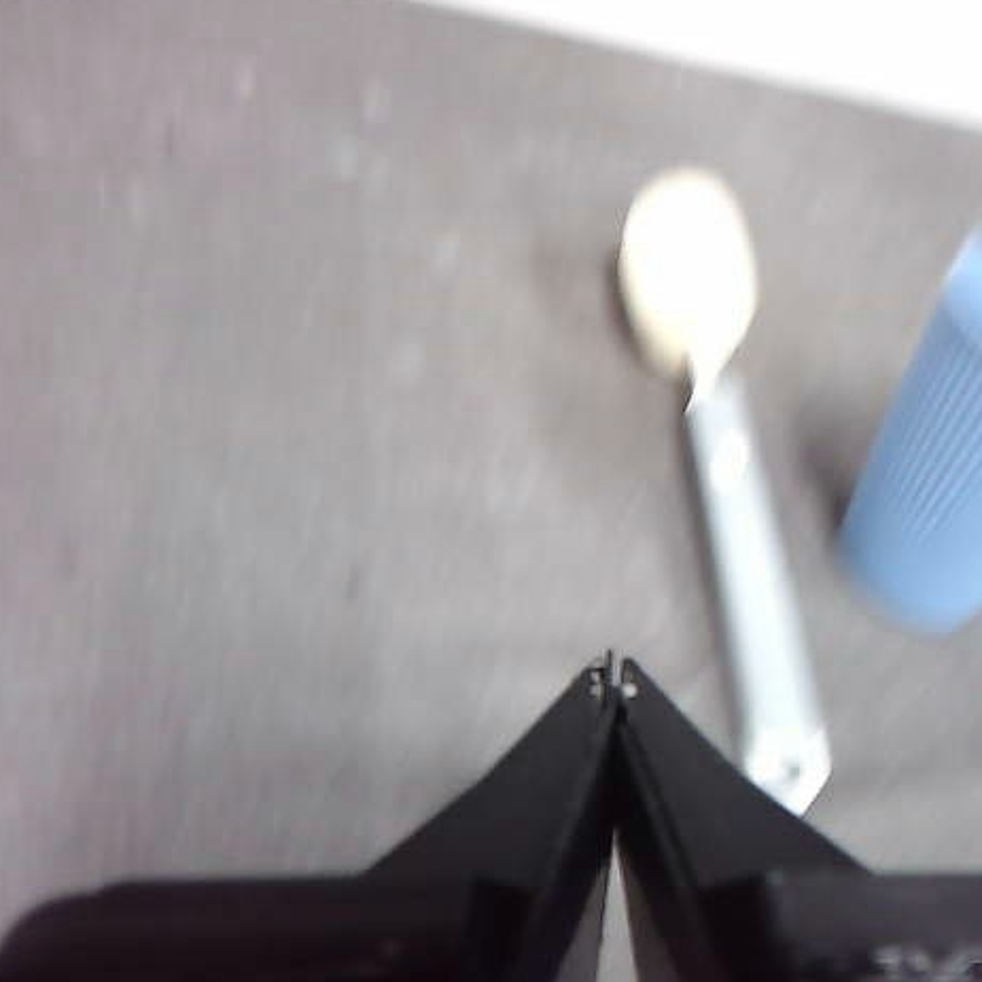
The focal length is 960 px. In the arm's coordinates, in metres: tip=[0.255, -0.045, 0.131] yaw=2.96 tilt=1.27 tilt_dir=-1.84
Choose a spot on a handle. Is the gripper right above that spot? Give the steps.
Handle: at (781, 730)
Spot straight below the gripper: below the picture
Error right in the picture ≈ 0.080 m
Error up in the picture ≈ 0.087 m
Picture right, in the arm's axes = (cos(yaw), sin(yaw)) = (cos(2.96), sin(2.96)) = (-0.984, 0.181)
Picture up, in the arm's axes = (-sin(yaw), cos(yaw)) = (-0.181, -0.984)
Move = error right × picture right + error up × picture up = 0.080 × (-0.984, 0.181) + 0.087 × (-0.181, -0.984) = (-0.094, -0.071) m
Target = tip + move = (0.255, -0.045) + (-0.094, -0.071) = (0.161, -0.116) m
Length of the move = √((-0.094)² + (-0.071)²) = 0.118 m
Lined up (within 0.02 m)? 0.118 ≥ 0.02, so no
